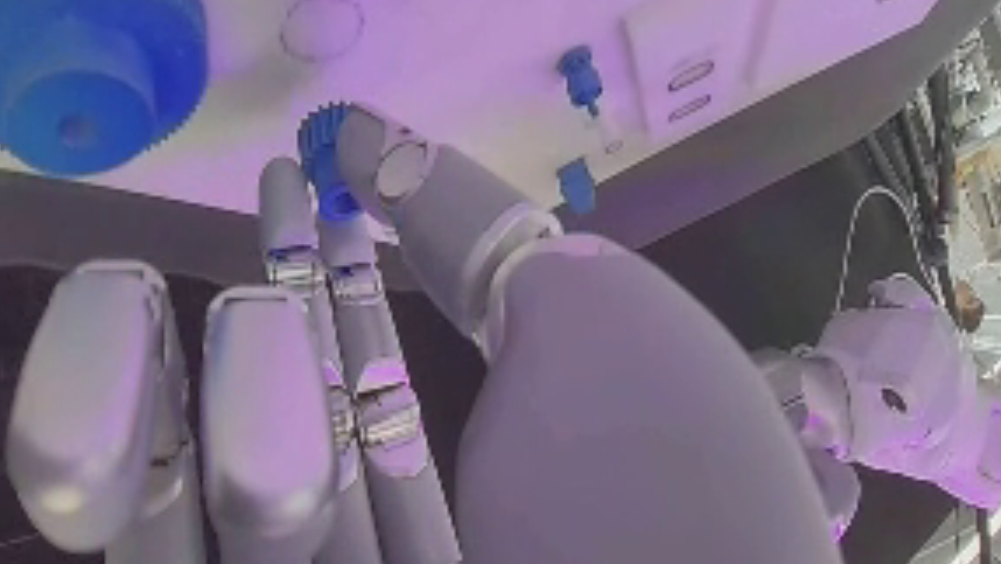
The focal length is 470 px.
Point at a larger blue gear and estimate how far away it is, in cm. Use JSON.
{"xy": [78, 43], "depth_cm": 6.7}
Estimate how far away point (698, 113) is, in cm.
24.7
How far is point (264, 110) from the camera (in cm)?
13.8
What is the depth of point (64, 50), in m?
0.065
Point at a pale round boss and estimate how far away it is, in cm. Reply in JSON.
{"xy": [320, 29], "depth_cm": 11.8}
